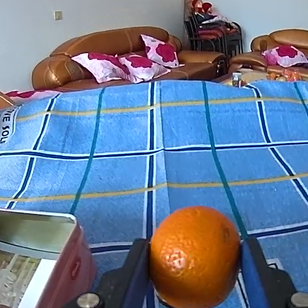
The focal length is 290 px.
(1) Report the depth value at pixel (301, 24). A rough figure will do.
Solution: 3.4 m
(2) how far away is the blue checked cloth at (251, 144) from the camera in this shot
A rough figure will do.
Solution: 0.4 m
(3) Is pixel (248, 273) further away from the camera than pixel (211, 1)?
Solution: nope
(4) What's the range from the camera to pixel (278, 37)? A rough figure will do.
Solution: 3.3 m
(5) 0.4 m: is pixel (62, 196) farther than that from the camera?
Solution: nope
